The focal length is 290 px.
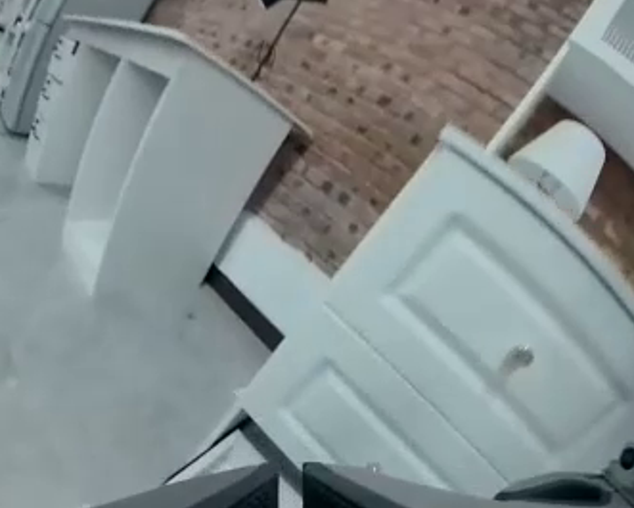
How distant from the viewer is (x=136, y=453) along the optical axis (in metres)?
0.453

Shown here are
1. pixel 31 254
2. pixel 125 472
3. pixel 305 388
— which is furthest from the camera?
pixel 31 254

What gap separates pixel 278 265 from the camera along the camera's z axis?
1110 millimetres

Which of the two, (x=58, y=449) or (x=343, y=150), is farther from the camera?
(x=343, y=150)

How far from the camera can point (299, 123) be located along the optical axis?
0.993m

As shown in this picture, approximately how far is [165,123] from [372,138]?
651 mm

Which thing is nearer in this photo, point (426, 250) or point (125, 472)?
point (426, 250)

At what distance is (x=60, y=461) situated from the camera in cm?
33.6

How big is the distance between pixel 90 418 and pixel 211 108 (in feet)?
2.616

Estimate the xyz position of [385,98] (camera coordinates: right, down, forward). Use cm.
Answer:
(23.7, -54.2, 98.7)

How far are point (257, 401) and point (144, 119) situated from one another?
0.928m

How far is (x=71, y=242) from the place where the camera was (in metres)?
0.826

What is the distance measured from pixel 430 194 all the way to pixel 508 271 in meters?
0.112

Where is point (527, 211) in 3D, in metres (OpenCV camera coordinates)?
(0.208, -0.051, 0.265)

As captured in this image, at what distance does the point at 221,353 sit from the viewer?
890mm

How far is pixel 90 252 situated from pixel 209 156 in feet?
1.549

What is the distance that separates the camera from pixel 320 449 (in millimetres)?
330

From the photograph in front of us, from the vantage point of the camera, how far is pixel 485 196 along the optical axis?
0.930 ft

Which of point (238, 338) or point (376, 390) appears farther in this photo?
point (238, 338)

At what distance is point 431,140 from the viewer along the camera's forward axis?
92.7 cm

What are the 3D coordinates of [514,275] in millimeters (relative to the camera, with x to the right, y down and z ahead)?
(200, 13, 268)

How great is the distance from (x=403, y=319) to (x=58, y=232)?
121.7 cm

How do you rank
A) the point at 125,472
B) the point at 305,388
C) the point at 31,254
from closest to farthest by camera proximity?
the point at 305,388, the point at 125,472, the point at 31,254
